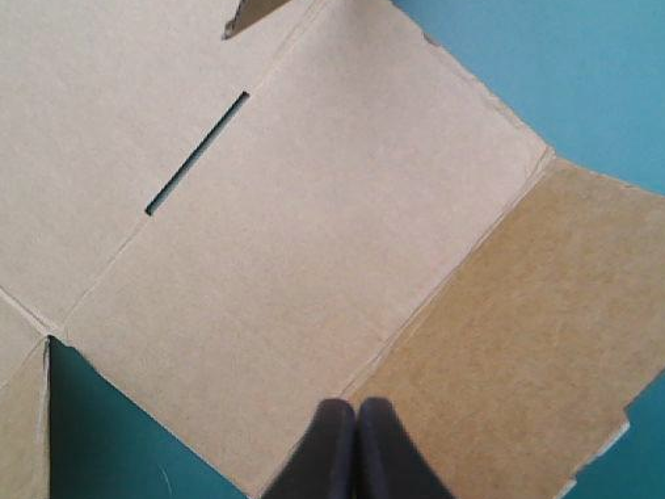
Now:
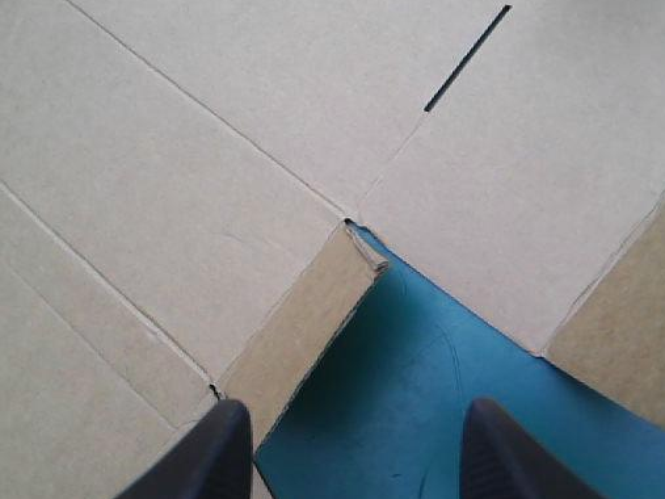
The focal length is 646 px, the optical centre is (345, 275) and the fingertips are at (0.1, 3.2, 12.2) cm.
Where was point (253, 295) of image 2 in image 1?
out of view
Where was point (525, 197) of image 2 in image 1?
[254, 321]
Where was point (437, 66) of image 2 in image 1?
[161, 156]
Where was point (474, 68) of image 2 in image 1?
[204, 167]
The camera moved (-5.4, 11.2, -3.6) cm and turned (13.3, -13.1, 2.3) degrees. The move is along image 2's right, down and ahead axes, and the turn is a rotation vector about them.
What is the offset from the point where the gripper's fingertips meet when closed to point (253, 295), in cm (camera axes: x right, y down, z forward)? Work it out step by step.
Same point in image 1: out of view, so can't triangulate
Depth by eye: about 30.1 cm
Right of the camera = (x - centre x) * depth / focal length = (253 - 345) * 30.1 / 646 = -4.3 cm
Down from the camera = (y - centre y) * depth / focal length = (295 - 275) * 30.1 / 646 = 0.9 cm
From the fingertips = (right, down, depth) - fingertips = (-4.3, 0.9, 30.1) - (0.1, 3.2, 12.2) = (-4.4, -2.3, 17.9) cm
Between the fingers? no
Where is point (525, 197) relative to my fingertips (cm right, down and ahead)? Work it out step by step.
Same point in image 1: (254, 321)
Lens distortion: small
Corrected for the turn = (254, 321) rotated by (-13.3, 13.1, -2.3) degrees = (407, 478)
Shift in y = 478 - 197 = 281 px
Pixels from centre = 478 - 275 = 203 px
Depth = (focal length * move down - pixels from centre * move ahead) / shift = (646 * 11.2 - 203 * (-3.6)) / 281 = (7235.2 - (-730.8)) / 281 = 7966 / 281 = 28.3 cm
Right of the camera = (x - centre x) * depth / focal length = (525 - 345) * 28.3 / 646 = 7.9 cm
Down from the camera = (y - centre y) * depth / focal length = (197 - 275) * 28.3 / 646 = -3.4 cm
From the fingertips = (right, down, depth) - fingertips = (7.9, -3.4, 28.3) - (0.1, 3.2, 12.2) = (7.8, -6.6, 16.1) cm
Between the fingers? no
